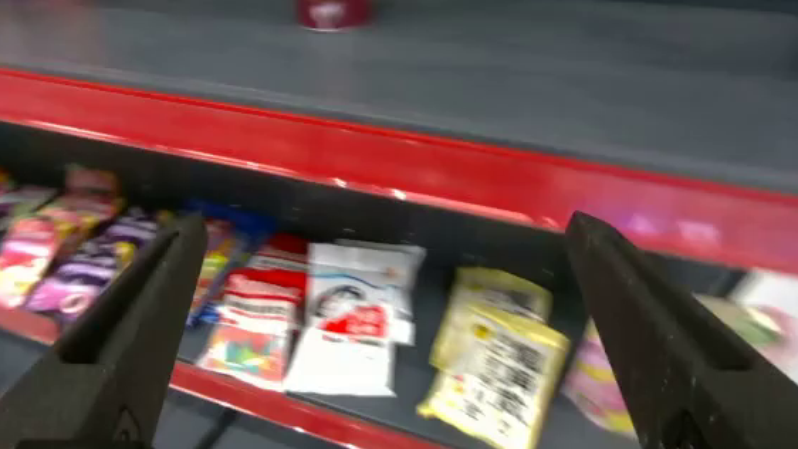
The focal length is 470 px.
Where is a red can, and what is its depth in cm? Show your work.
Location: (331, 9)
Edge pixels: (297, 9), (369, 9)
Span in pixels = 369 − 297 = 72 px
Physical span ≈ 6.2 cm
Depth = focal length × physical span ÷ span in pixels = 470 × 6.2 ÷ 72 = 40.5 cm
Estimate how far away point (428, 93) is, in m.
0.313
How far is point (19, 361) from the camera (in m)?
1.104
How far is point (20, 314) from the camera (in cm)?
72.7
